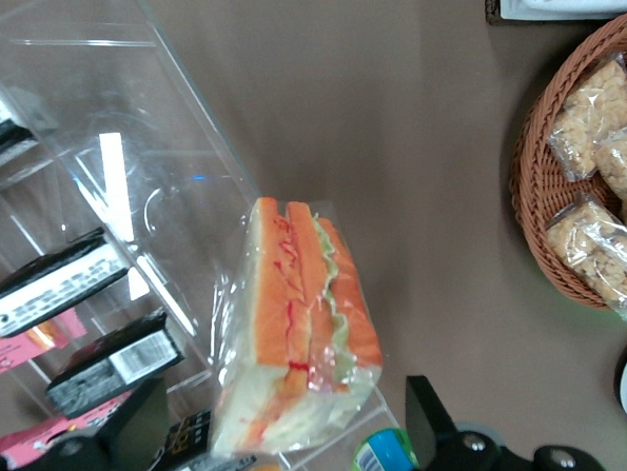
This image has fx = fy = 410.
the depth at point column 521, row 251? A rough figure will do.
44 cm

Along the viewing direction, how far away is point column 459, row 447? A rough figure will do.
9 cm

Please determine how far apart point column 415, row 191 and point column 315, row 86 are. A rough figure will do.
14 cm

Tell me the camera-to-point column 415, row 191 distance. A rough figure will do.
40 cm

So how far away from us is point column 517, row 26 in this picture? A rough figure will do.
39 cm

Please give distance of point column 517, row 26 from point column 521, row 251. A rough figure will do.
23 cm

